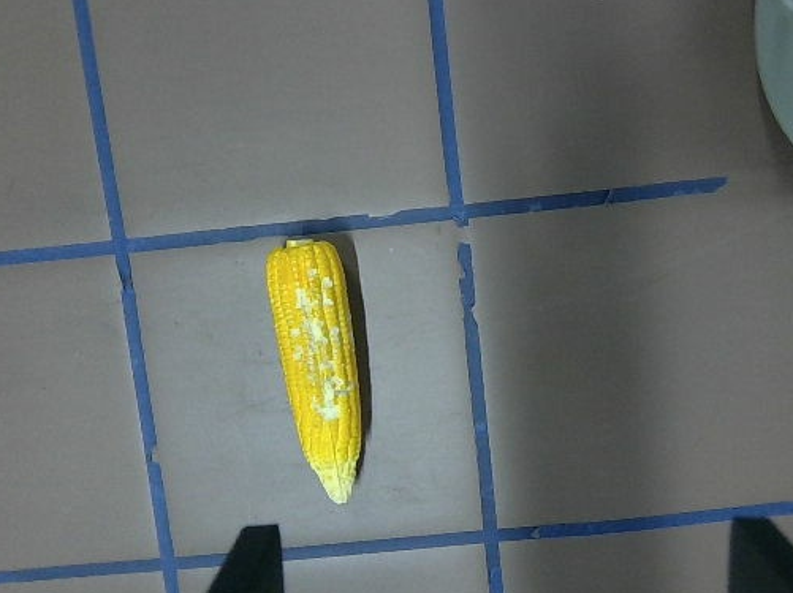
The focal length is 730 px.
### If I'm the end effector, what's the offset to the corn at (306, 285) from my fingertips? Answer in a sentence.
My fingers reach the corn once I move 10.2cm to the left, 1.7cm up and 31.0cm forward.

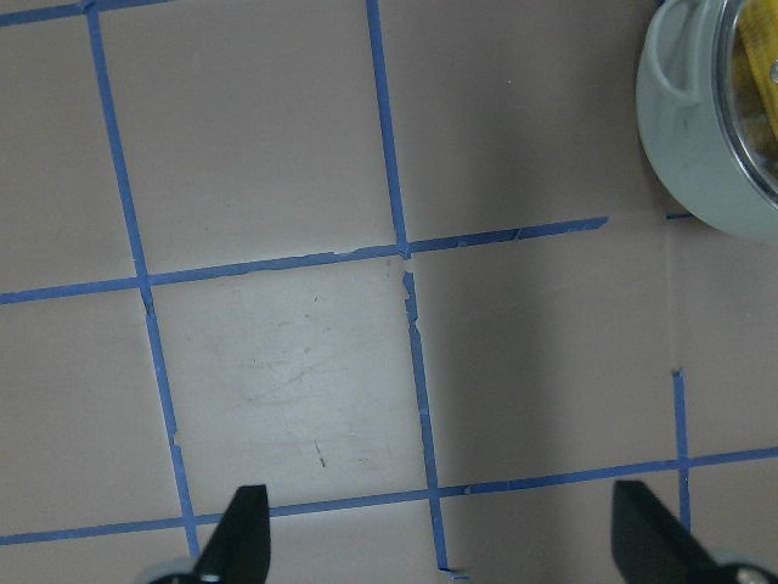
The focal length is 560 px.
### If I'm the end effector, what's the offset to the lid from my fingertips? Answer in a sentence.
My fingers reach the lid once I move 24.4cm to the right, 20.9cm up and 27.5cm forward.

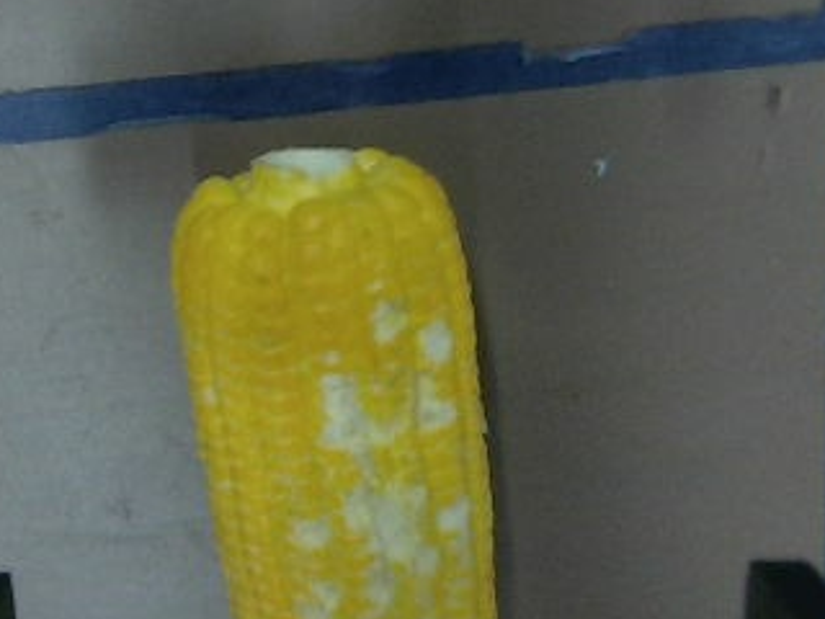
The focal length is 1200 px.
### If I'm the end effector, what's the offset to the corn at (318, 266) from my fingertips? Answer in a sentence.
My fingers reach the corn once I move 0.6cm to the left, 3.9cm up and 3.3cm forward.

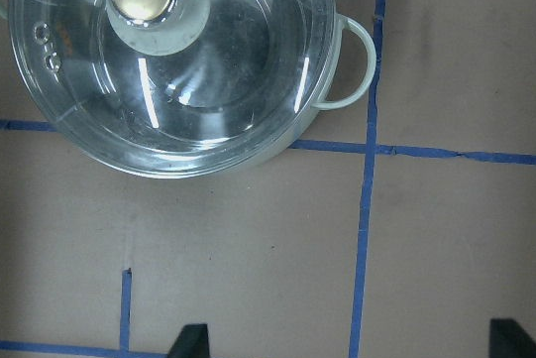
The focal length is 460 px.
### If I'm the end effector, what's the offset to the lid at (172, 46) from my fingertips? Answer in a sentence.
My fingers reach the lid at (172, 46) once I move 10.4cm to the left, 11.9cm up and 15.8cm forward.

